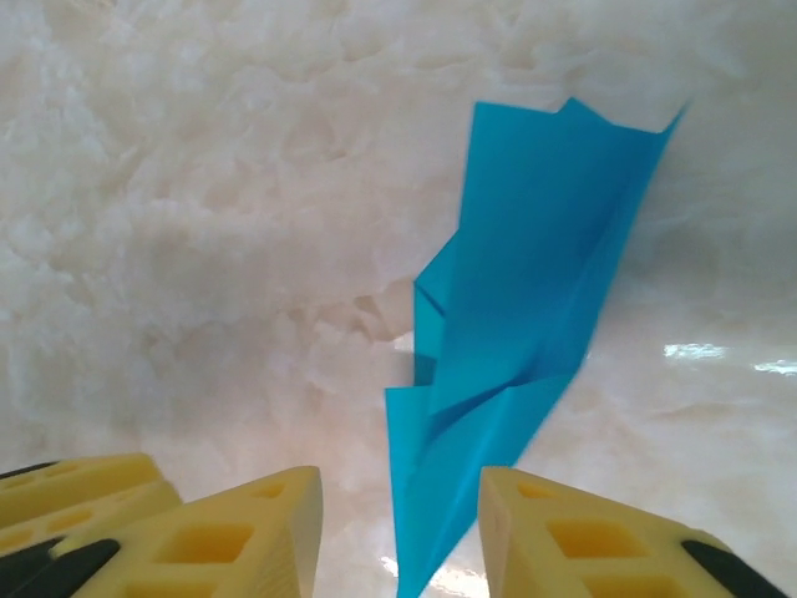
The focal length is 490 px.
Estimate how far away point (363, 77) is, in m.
0.219
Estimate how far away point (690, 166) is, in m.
0.170
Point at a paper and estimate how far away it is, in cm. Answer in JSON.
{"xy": [511, 298], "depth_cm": 18.7}
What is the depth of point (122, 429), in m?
0.270
